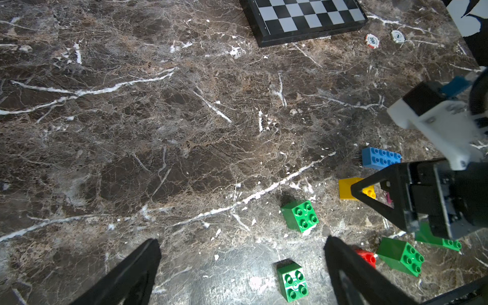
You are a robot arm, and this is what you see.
- claw alignment to the green brick at (x=291, y=280) (inches; use signs: + is right and up): +3, -6
- forward distance from the fingertips along the gripper's pointing direction to the green brick at (x=291, y=280) (inches): 3
